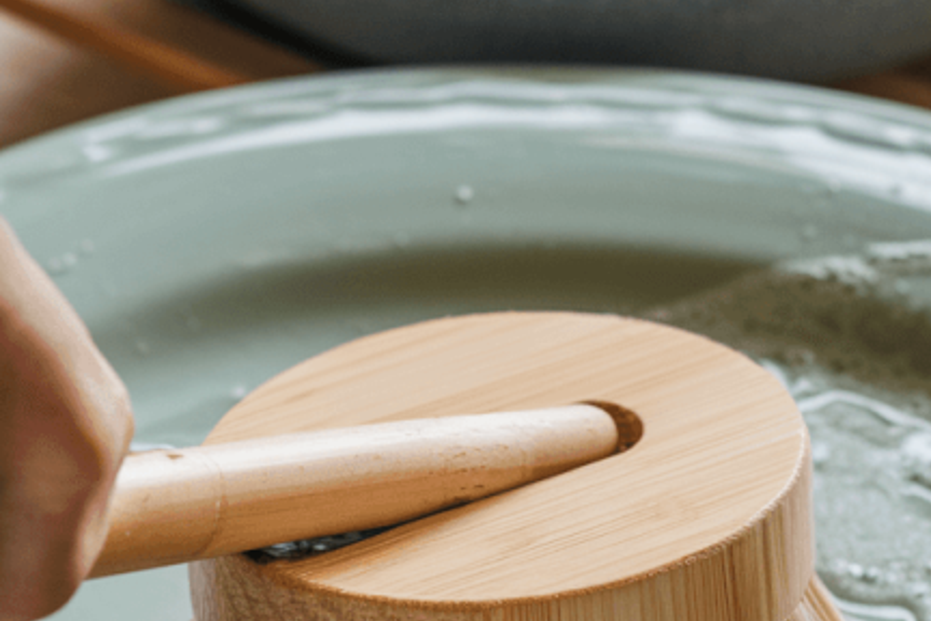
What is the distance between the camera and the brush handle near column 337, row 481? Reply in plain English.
35.6 centimeters or so.
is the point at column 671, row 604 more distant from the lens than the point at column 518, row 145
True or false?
false
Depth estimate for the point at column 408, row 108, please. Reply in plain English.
Depth: 47.8 centimeters.
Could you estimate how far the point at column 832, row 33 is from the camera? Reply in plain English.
It's about 47.9 centimeters away.
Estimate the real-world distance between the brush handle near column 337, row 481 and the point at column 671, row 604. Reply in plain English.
Straight line: 3.7 centimeters.
